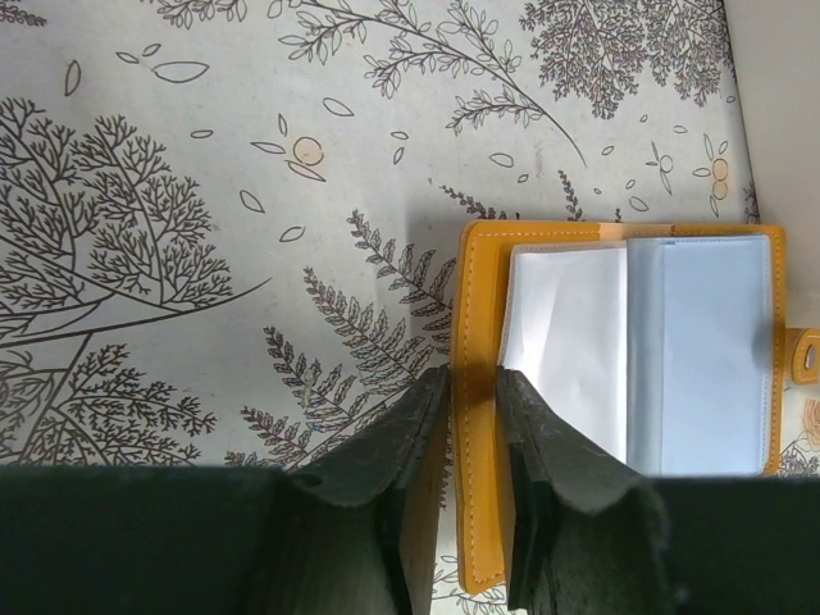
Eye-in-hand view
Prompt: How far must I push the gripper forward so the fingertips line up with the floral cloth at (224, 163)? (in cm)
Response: 3.0 cm

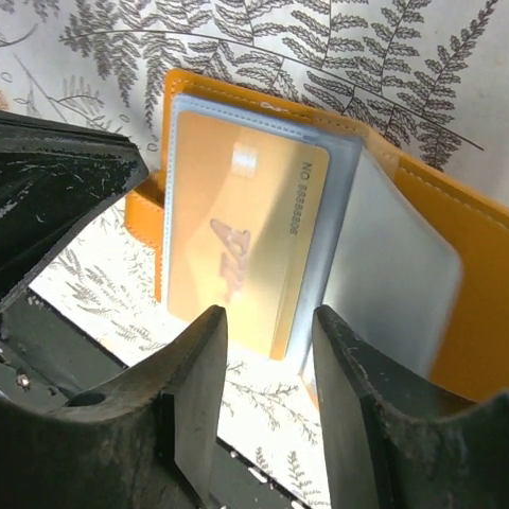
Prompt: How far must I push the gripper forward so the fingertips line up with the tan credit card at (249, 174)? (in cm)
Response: 3.5 cm

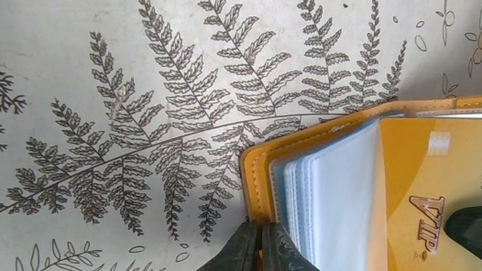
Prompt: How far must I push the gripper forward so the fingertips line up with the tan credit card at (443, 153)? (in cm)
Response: 3.4 cm

